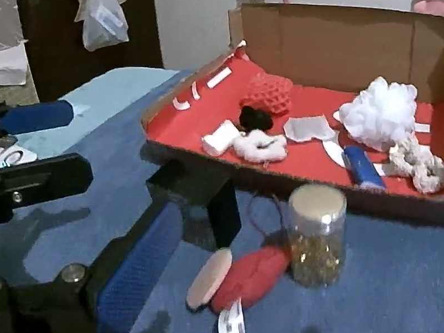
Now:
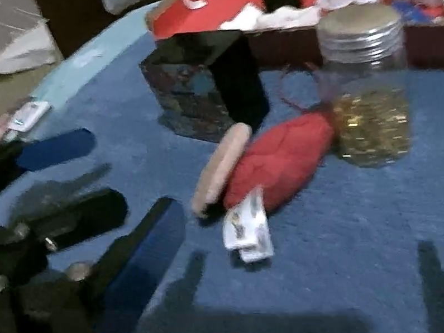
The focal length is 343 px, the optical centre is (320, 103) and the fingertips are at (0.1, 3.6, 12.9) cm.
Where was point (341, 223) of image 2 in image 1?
[288, 325]
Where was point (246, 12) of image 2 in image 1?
[225, 128]
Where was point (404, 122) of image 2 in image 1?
[338, 263]
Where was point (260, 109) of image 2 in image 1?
[234, 226]
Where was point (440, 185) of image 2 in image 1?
[356, 309]
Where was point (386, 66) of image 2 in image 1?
[331, 236]
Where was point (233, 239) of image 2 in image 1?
[224, 332]
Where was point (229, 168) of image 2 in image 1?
[219, 283]
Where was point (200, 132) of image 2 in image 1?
[188, 237]
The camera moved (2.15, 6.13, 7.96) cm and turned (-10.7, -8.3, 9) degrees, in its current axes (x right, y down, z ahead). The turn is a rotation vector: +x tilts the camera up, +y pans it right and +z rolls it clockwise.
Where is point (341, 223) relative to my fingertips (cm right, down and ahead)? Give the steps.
Same point in image 1: (288, 325)
Lens distortion: noticeable, but triangulation still works here
With the camera's turn undone = (288, 325) rotated by (10.7, 8.3, -9) degrees = (366, 242)
Shift in x = 366 - 341 = 25 px
Pixels from centre = 366 - 320 = 46 px
Depth = (focal length * move right - pixels from centre * move ahead) / shift = (343 * 2.15 - 46 * 7.96) / 25 = (737.45 - 366.16) / 25 = 371.29 / 25 = 14.9 cm
Right of the camera ~ 0.9 cm
Down from the camera ~ 5.4 cm
From the fingertips = (right, down, depth) - fingertips = (0.9, 5.4, 14.9) - (0.1, 3.6, 12.9) = (0.8, 1.8, 2.0) cm
Between the fingers? no
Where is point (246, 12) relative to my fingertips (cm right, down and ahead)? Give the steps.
Same point in image 1: (225, 128)
Lens distortion: too large to triangulate
Depth by eye ~ 34.0 cm
Right of the camera ~ -7.7 cm
Down from the camera ~ -9.4 cm
From the fingertips = (right, down, depth) - fingertips = (-7.7, -9.4, 34.0) - (0.1, 3.6, 12.9) = (-7.8, -13.0, 21.1) cm
Between the fingers? no
